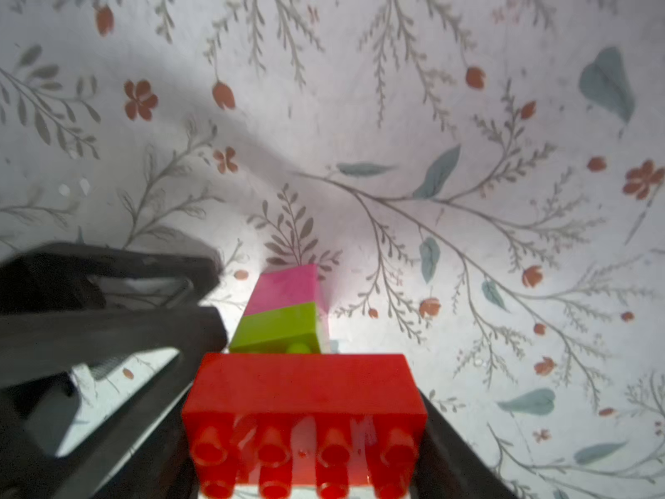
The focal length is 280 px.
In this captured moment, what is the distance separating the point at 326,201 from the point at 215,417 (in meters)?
0.098

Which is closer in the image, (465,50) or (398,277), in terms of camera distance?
(465,50)

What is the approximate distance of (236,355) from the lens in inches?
3.16

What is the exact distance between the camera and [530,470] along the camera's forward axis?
20.2cm

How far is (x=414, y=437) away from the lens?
7.5cm

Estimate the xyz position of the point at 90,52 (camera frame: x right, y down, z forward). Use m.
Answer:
(-0.109, -0.082, 0.112)

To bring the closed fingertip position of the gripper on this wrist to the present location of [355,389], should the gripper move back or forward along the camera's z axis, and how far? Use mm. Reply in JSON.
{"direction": "back", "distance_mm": 20}

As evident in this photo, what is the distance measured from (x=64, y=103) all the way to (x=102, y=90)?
0.020m

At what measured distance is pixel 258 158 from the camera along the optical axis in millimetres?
131

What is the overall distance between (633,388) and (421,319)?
13.4 centimetres

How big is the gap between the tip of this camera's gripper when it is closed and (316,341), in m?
0.019

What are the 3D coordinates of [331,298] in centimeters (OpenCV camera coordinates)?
(-0.1, 2.5, 15.6)

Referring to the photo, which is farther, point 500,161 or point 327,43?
point 500,161

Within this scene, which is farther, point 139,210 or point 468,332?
point 468,332

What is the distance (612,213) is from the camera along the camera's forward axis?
0.494 ft

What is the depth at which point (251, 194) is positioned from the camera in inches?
5.35

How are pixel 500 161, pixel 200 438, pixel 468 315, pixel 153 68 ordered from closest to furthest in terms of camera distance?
1. pixel 200 438
2. pixel 153 68
3. pixel 500 161
4. pixel 468 315

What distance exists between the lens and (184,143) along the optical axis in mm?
126

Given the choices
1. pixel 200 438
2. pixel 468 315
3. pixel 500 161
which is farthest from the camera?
pixel 468 315

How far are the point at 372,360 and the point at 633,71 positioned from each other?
0.161 metres

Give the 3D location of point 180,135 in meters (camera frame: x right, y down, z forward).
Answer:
(-0.073, -0.051, 0.125)

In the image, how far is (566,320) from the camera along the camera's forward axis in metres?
0.168

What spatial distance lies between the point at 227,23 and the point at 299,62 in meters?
0.034

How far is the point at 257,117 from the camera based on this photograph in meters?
0.125

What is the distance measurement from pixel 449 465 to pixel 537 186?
0.420 ft

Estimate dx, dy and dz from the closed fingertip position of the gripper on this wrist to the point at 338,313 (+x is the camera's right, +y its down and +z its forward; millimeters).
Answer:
(13, -15, 63)

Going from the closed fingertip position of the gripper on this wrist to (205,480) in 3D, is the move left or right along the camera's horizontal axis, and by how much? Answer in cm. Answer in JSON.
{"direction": "left", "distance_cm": 2.3}
